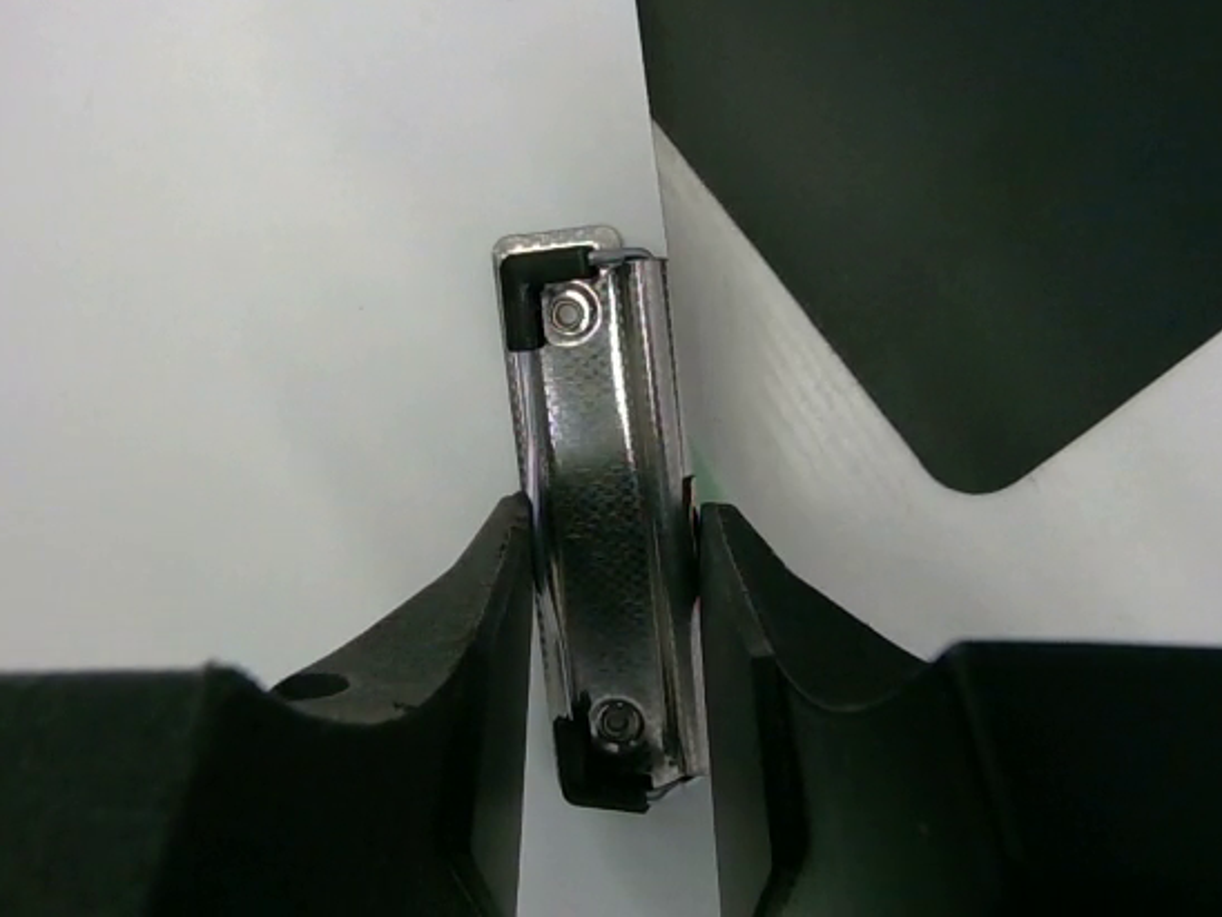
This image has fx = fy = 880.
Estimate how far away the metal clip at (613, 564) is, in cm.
14.7
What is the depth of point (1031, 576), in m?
0.178
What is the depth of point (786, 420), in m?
0.175
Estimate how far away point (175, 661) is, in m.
0.185
